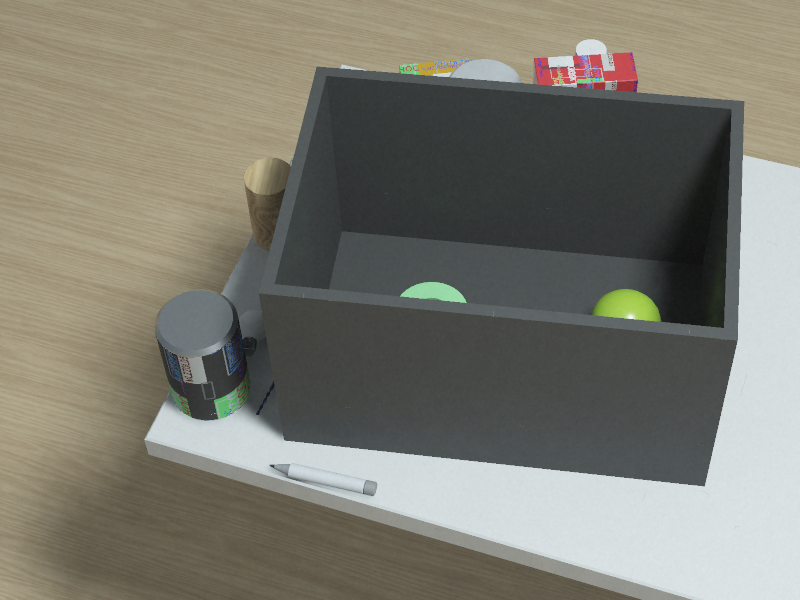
What's the 3D distance the bulb at (252, 330) to pixel (714, 124)?
(1) 0.46 meters
(2) 0.27 meters
1

What is the depth value of the bulb at (252, 330)?
(1) 2.37 meters
(2) 3.72 meters
(3) 5.85 meters
(4) 1.51 meters
4

How far is the can at (203, 354) from where the picture was taken?
(1) 0.76 meters
(2) 1.39 meters
2

does the marker at (327, 478) exceed 2 meters in distance from the camera
(1) Yes
(2) No
2

